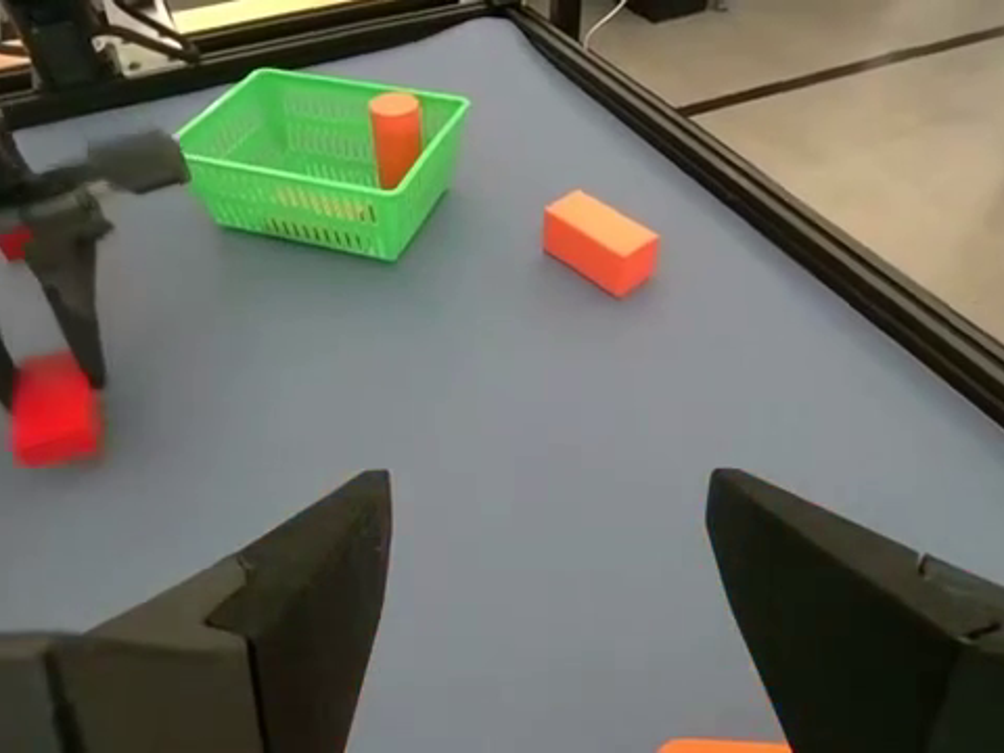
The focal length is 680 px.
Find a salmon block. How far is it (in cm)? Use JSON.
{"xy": [601, 237], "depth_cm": 35.8}
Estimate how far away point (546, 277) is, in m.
0.38
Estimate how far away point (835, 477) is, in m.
0.29
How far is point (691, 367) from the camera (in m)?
0.33
